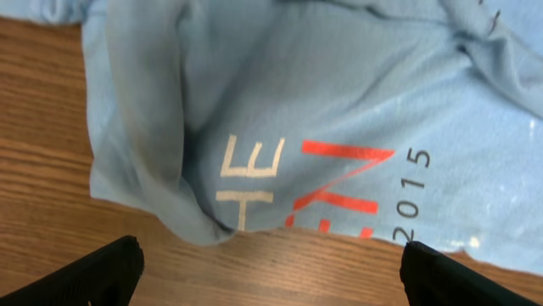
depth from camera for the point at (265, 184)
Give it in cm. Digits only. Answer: 17.3
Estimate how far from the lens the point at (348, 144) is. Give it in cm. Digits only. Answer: 16.6
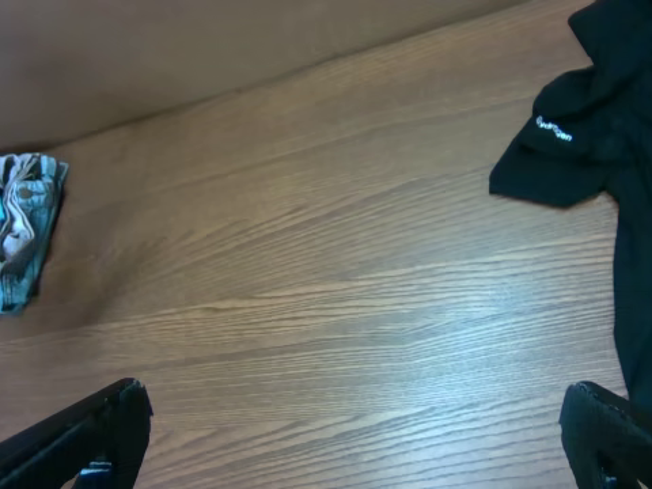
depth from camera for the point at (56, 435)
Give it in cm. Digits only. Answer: 7.0
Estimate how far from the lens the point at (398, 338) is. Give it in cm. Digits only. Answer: 51.2
